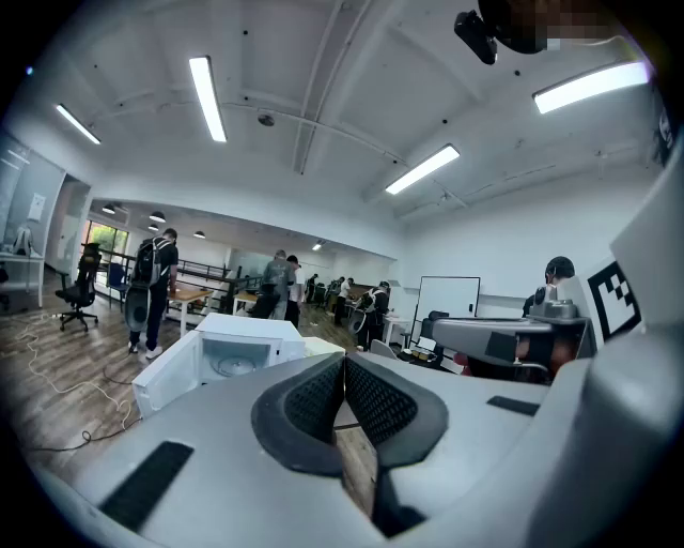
farther from camera (the point at <431, 243> vs the point at <463, 200>)	the point at <431, 243>
Distance (the point at <326, 155>, the point at <374, 154>)	0.85 m
the point at <326, 155> z-depth	2.49 m
the point at <284, 217> camera distance	2.90 m
nearer item, the point at <472, 276> vs the point at <373, 231>	the point at <472, 276>
Euclidean distance the point at <373, 231> to the point at <431, 243>	1.31 m
the point at <374, 154> depth estimate	2.27 m
